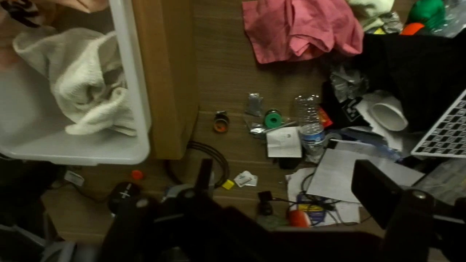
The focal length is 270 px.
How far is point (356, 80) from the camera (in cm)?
66.9
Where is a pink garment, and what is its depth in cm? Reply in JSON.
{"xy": [295, 28], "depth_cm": 55.5}
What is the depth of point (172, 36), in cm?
46.9
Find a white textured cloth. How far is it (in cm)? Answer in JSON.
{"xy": [101, 109], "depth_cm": 41.0}
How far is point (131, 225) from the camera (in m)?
0.10
